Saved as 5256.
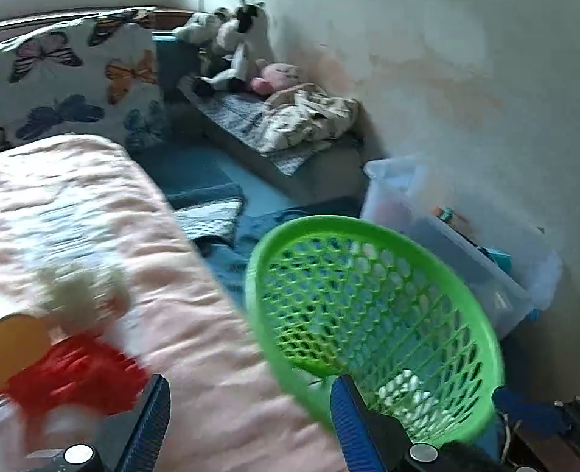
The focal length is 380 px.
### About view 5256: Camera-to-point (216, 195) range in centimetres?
97.6 cm

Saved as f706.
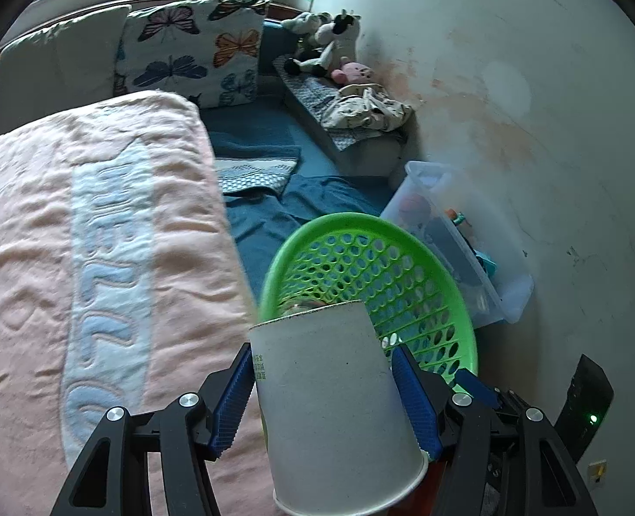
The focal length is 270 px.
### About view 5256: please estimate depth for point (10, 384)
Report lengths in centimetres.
15.0 cm

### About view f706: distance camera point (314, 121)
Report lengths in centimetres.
91.9 cm

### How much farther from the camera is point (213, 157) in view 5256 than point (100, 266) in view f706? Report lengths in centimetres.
101.7 cm

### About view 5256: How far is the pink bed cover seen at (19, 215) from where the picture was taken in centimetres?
31.3 cm

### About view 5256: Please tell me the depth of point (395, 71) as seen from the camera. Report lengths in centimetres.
96.1 cm

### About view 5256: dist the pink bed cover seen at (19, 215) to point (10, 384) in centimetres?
23.1 cm

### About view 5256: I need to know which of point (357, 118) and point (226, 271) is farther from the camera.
Point (357, 118)

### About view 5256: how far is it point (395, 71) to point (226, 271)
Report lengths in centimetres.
72.1 cm

